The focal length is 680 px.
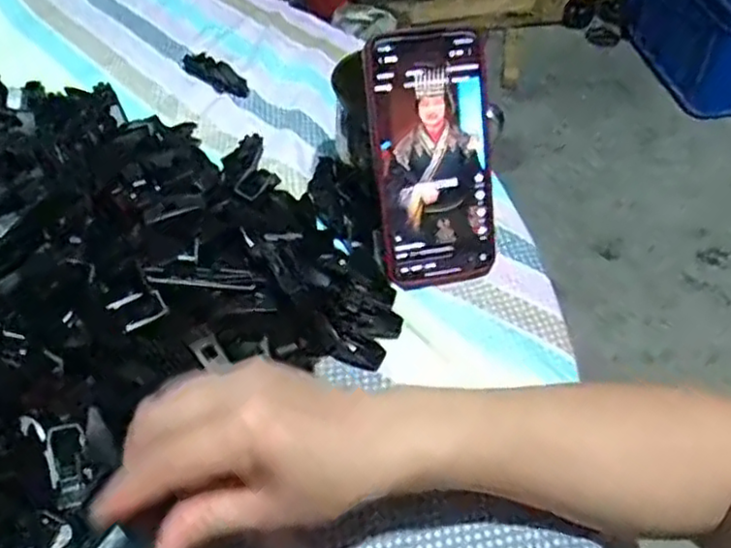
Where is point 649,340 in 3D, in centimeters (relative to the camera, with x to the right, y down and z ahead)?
(64.4, 15.1, 153.7)

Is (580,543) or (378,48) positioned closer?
(580,543)

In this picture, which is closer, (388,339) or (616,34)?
(388,339)

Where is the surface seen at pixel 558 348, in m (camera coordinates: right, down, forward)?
(0.121, 0.046, 0.423)

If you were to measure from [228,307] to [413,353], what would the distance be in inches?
4.57

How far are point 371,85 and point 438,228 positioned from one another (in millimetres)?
101

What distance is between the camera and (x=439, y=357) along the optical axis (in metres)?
0.42

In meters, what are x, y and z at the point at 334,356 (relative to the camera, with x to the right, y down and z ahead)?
(-0.018, 0.050, 0.408)

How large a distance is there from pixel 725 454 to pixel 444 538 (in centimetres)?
14.5

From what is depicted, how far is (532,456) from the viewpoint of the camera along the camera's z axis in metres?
0.33

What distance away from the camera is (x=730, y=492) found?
0.33 meters

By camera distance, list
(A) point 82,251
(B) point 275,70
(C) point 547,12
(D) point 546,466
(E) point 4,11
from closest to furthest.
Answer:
(D) point 546,466 < (A) point 82,251 < (B) point 275,70 < (E) point 4,11 < (C) point 547,12

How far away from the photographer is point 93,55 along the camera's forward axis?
65.6 centimetres

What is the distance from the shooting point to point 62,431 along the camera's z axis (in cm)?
33.8

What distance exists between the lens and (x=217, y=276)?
1.324 feet

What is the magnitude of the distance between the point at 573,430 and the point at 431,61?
23.5 cm

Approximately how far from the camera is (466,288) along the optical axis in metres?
0.45

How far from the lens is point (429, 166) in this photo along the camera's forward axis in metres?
0.43

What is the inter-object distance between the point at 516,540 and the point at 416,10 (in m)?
2.44

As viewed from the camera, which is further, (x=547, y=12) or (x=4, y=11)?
(x=547, y=12)

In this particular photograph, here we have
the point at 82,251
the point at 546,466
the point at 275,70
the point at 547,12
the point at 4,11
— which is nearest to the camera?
the point at 546,466

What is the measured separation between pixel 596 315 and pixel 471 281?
1210mm

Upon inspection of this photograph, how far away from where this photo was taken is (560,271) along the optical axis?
60.92 inches
